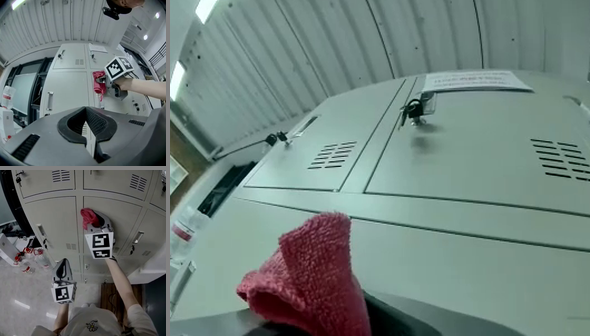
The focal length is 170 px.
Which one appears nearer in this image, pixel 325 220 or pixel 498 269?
pixel 325 220

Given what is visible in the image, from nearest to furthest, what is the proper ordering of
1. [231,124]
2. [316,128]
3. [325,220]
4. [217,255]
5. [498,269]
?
1. [325,220]
2. [498,269]
3. [217,255]
4. [316,128]
5. [231,124]

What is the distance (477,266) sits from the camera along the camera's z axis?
0.094 m

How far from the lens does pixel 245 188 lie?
27.7cm

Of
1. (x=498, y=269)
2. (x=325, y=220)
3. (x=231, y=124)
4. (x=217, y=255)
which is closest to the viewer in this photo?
(x=325, y=220)

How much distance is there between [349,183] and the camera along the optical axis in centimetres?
19.0

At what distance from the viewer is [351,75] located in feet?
5.204

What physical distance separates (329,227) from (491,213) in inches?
4.91

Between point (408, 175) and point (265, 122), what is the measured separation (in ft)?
9.625

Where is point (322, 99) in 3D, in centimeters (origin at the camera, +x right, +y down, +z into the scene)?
(-62.5, -80.0, 185.3)

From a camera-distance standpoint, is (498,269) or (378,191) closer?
(498,269)

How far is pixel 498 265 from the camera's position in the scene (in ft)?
0.295

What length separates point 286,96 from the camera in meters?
1.920

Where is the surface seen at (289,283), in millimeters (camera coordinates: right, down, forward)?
(-31, 40, 45)

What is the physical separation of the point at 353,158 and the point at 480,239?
0.572 feet

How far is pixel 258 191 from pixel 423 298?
0.959 ft

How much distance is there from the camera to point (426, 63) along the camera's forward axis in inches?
53.11

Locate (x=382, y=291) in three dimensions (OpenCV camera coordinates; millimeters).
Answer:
(4, 81, 94)

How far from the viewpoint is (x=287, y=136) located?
42.3cm

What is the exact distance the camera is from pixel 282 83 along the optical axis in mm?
1800

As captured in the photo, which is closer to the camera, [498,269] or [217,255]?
[498,269]

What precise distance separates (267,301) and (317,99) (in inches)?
83.05

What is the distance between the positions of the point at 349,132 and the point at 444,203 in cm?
21.5
